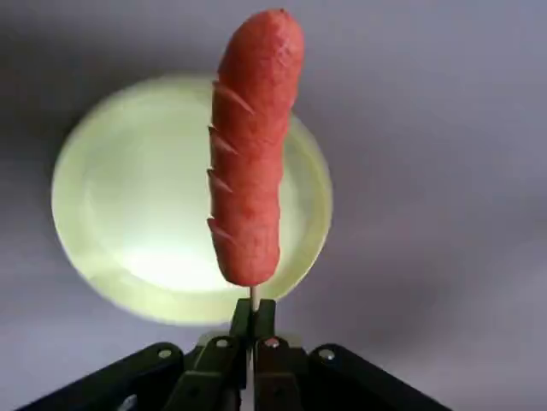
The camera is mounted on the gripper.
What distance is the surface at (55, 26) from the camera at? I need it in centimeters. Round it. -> Roughly 18 centimeters.
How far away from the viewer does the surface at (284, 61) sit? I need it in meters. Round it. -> Roughly 0.09 meters.
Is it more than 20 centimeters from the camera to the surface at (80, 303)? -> Yes.
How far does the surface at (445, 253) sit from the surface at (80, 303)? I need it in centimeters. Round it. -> About 32 centimeters, straight-line.
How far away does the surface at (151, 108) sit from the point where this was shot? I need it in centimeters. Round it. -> Close to 20 centimeters.
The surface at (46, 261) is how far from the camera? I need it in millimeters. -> Approximately 244 millimeters.
